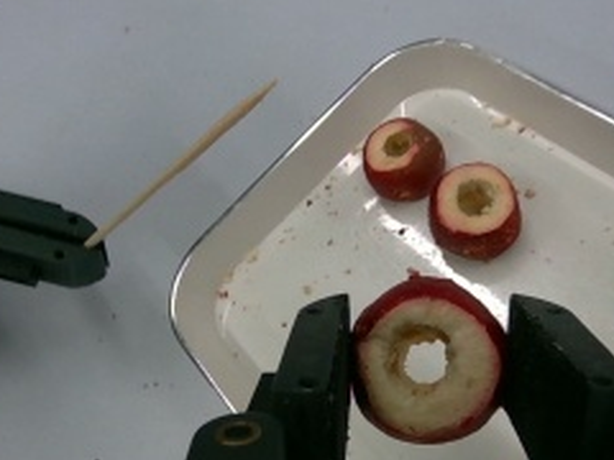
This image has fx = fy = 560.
Query: Can the hand, opened 0.0099 meters, get around the cored red fruit @ x=428, y=412? True or false?
Result: false
Query: Tell me how far into the scene the cored red fruit @ x=428, y=412 sits, measured from the camera. Report lengths in meters. Leave out the unit.
Result: 0.083
